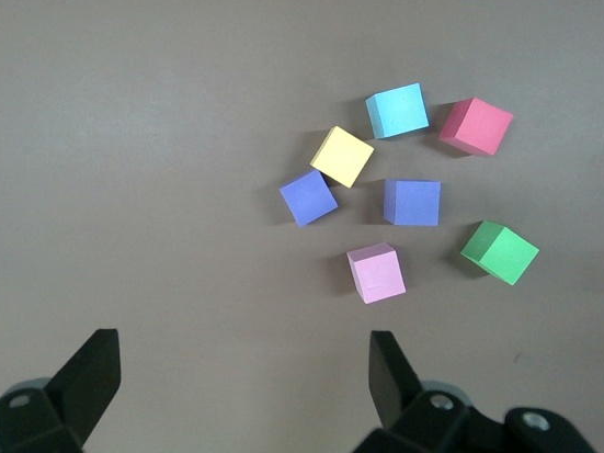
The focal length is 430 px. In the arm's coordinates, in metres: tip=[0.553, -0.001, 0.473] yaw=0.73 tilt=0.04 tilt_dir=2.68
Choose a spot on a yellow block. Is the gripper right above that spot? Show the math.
Yellow block: pixel (341, 157)
Spot straight below the gripper: (269, 218)
Gap right in the picture ≈ 0.100 m
Gap up in the picture ≈ 0.089 m
Picture right, in the arm's axes = (cos(yaw), sin(yaw)) = (cos(0.73), sin(0.73)) = (0.745, 0.667)
Picture up, in the arm's axes = (-sin(yaw), cos(yaw)) = (-0.667, 0.745)
Move = gap right × picture right + gap up × picture up = 0.100 × (0.745, 0.667) + 0.089 × (-0.667, 0.745) = (0.015, 0.133) m
Target = tip + move = (0.553, -0.001) + (0.015, 0.133) = (0.568, 0.132) m
Distance to move = √(0.015² + 0.133²) = 0.134 m
Lined up (within 0.02 m)? 0.134 ≥ 0.02, so no
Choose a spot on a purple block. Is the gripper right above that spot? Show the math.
Purple block: pixel (307, 195)
Spot straight below the gripper: (269, 218)
Gap right in the picture ≈ 0.053 m
Gap up in the picture ≈ 0.037 m
Picture right, in the arm's axes = (cos(yaw), sin(yaw)) = (cos(0.73), sin(0.73)) = (0.745, 0.667)
Picture up, in the arm's axes = (-sin(yaw), cos(yaw)) = (-0.667, 0.745)
Move = gap right × picture right + gap up × picture up = 0.053 × (0.745, 0.667) + 0.037 × (-0.667, 0.745) = (0.015, 0.063) m
Target = tip + move = (0.553, -0.001) + (0.015, 0.063) = (0.568, 0.062) m
Distance to move = √(0.015² + 0.063²) = 0.065 m
Lined up (within 0.02 m)? 0.065 ≥ 0.02, so no
